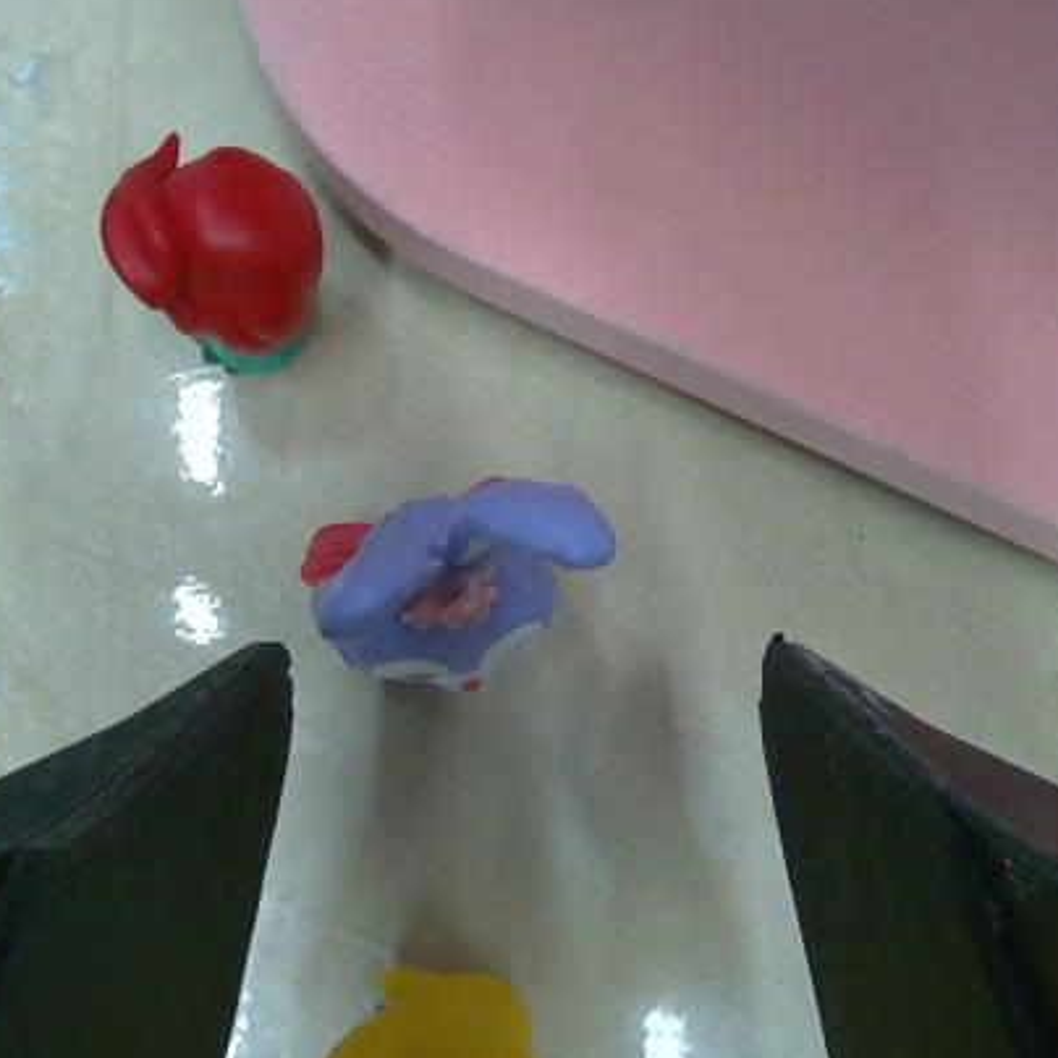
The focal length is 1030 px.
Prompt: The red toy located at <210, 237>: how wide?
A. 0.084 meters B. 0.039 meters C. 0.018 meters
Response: B

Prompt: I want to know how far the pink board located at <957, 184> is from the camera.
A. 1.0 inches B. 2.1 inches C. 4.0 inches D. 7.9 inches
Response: D

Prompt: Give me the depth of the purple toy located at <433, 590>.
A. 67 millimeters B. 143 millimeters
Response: B

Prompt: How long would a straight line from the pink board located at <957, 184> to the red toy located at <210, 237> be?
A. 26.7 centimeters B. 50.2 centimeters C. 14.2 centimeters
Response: C

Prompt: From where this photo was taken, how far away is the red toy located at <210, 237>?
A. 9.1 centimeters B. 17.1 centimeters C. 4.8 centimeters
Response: B

